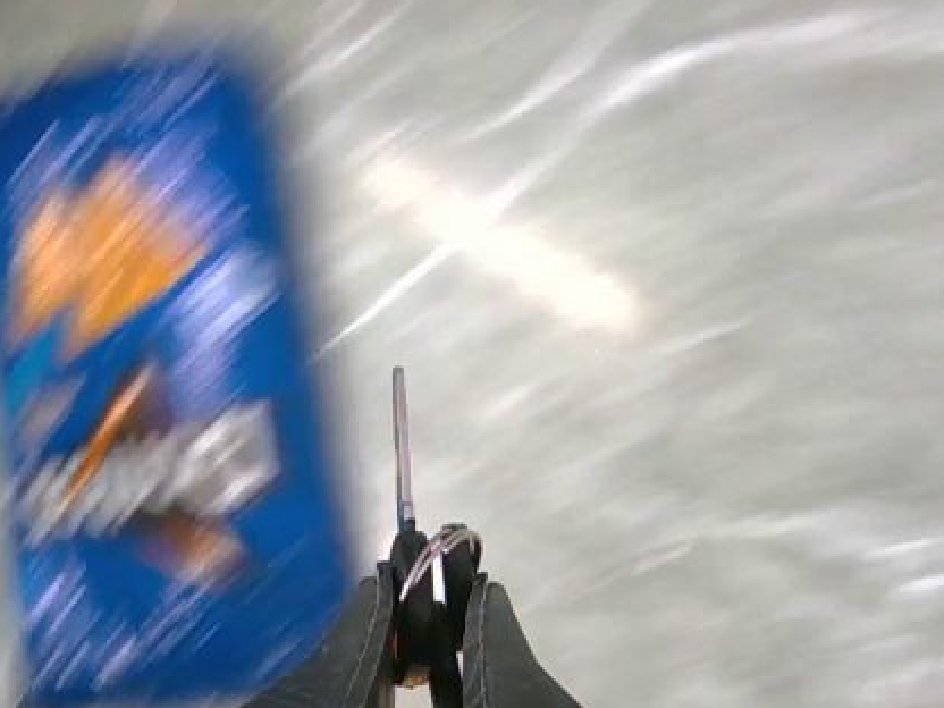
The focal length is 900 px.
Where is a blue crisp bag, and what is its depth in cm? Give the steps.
Pixel: (173, 511)
Endpoints: (131, 58), (193, 697)
Size in the image = √((193 - 131)² + (697 - 58)²) = 642 px
True size ≈ 27.6 cm
Distance = focal length · true size / size in the image = 900 · 27.6 / 642 = 38.7 cm
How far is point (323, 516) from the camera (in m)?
0.37
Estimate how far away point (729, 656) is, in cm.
33.5
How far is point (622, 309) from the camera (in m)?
0.35
